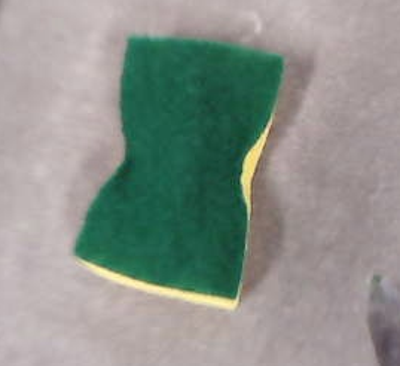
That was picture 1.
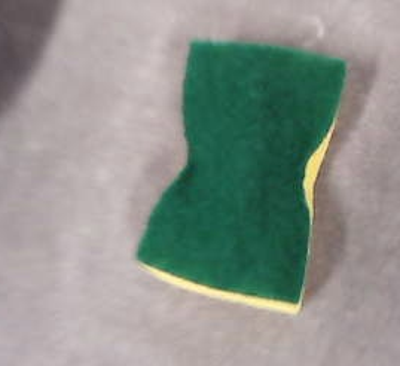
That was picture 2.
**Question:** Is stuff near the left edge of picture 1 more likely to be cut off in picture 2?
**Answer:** no

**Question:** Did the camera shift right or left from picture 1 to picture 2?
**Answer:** left

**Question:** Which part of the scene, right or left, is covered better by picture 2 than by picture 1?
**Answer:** left

